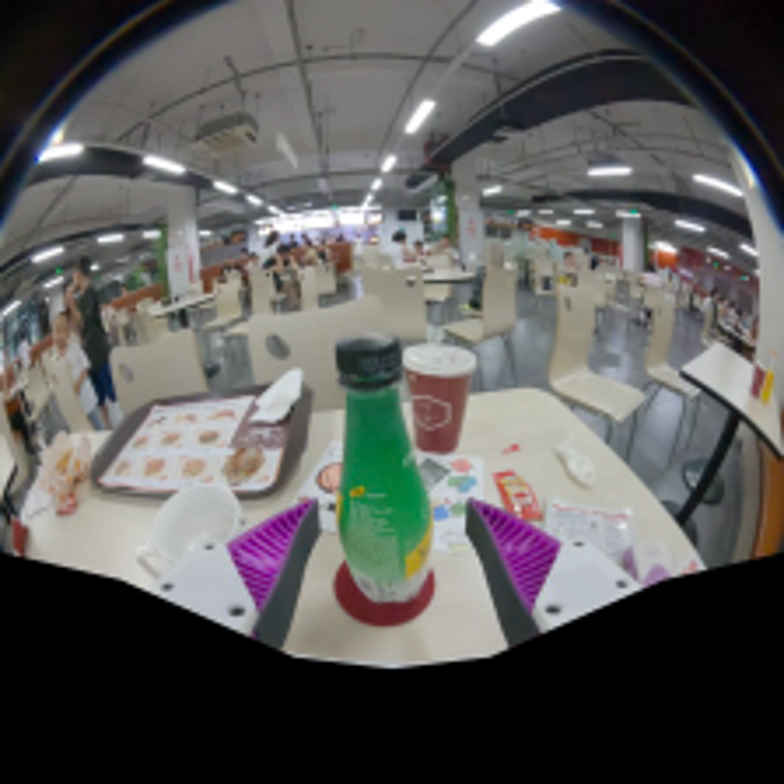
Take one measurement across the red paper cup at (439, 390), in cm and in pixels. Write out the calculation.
Physical size ≈ 14.0 cm
Endpoints: (439, 344), (439, 453)
Apparent size = 453 - 344 = 109 px
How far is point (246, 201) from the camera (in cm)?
545.8
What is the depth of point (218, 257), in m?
5.772
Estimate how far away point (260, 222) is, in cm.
633.5
